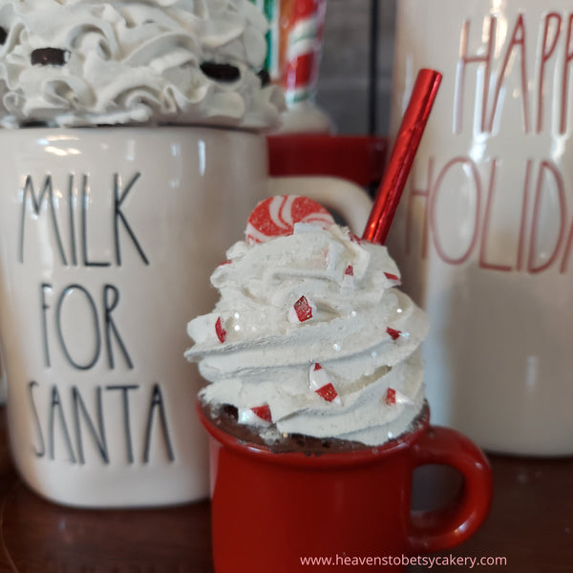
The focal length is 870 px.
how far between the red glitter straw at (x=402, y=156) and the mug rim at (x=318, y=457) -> 8.7 cm
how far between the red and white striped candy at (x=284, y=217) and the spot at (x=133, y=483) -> 9.7 cm
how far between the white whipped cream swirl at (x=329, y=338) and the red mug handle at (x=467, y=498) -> 5.9 cm
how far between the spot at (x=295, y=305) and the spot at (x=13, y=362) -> 10.3 cm
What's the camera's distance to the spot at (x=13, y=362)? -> 26.7 cm
